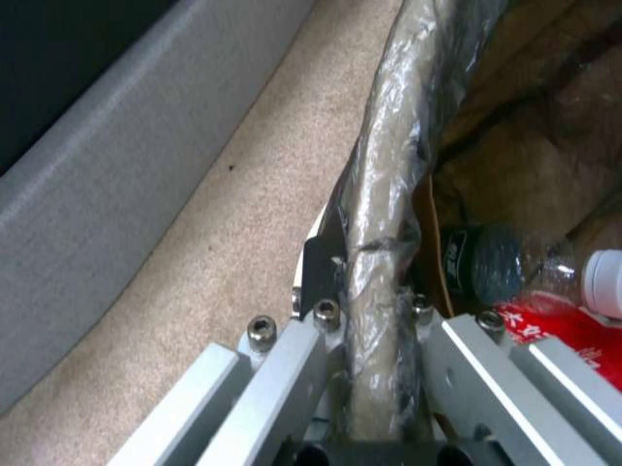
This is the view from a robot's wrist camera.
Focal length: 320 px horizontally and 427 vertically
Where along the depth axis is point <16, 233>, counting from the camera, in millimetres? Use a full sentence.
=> Point <16, 233> appears at a camera distance of 323 mm.
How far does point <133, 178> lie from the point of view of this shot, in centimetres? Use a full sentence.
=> Point <133, 178> lies at roughly 40.4 cm from the camera.
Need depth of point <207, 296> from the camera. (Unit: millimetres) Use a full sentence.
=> Relative to the camera, point <207, 296> sits at a depth of 422 mm.
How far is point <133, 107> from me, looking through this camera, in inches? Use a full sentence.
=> The z-distance from the camera to point <133, 107> is 14.7 in.
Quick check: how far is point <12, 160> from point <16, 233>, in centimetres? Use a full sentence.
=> The distance separating point <12, 160> and point <16, 233> is roughly 5.8 cm.
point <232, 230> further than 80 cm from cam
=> nope
